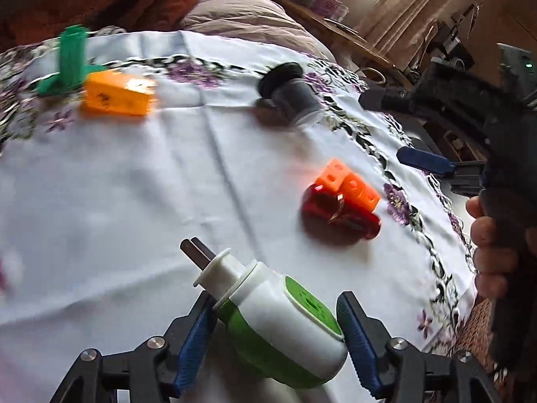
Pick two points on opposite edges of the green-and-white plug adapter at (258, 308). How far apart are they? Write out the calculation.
Physical size: about 3.7 cm
Opposite edges: (231, 343), (286, 275)
Size in the image = sqrt((286 - 231)^2 + (343 - 275)^2) = 87 px
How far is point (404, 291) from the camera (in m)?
0.203
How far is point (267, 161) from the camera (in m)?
0.203
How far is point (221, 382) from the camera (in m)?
0.108
